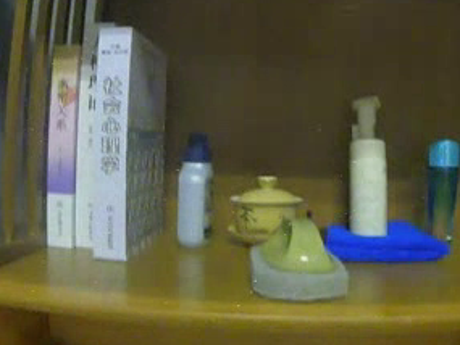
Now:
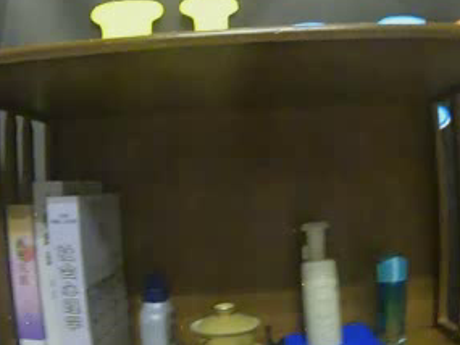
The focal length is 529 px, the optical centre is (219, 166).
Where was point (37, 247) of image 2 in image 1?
[81, 89]
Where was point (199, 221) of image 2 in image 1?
[246, 99]
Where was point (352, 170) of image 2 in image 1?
[406, 61]
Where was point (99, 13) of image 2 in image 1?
out of view
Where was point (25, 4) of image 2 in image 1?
out of view
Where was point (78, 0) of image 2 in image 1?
out of view
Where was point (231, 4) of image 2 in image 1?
out of view
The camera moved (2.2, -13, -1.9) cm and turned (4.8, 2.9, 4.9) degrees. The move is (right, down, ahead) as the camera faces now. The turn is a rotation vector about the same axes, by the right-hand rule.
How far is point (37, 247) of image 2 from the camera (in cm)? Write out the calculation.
Match in image 1: (81, 89)
Lens distortion: too large to triangulate
Depth by eye ≈ 54.5 cm
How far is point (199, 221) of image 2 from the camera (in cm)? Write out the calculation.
Match in image 1: (246, 99)
Lens distortion: too large to triangulate
Depth by eye ≈ 70.8 cm
